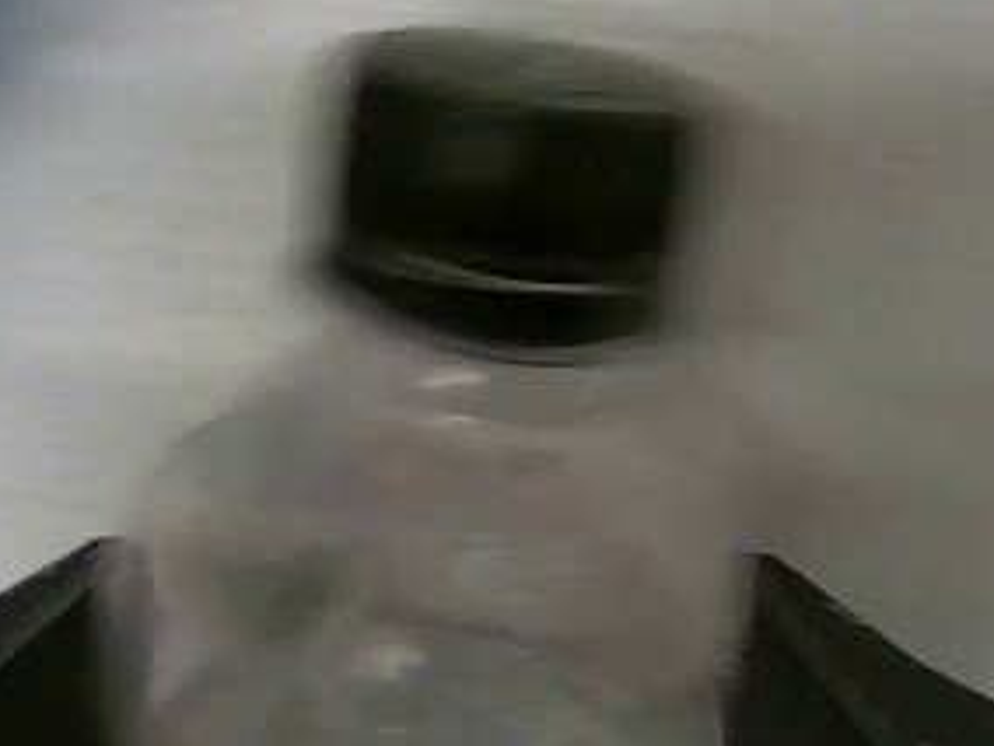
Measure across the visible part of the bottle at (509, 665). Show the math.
Real size ≈ 5.4 cm
Edge pixels: (150, 633), (718, 685)
Size in pixels = √((718 - 150)² + (685 - 633)²) = 570 px
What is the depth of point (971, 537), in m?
0.142
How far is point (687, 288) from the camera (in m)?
0.135
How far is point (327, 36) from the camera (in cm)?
13.0
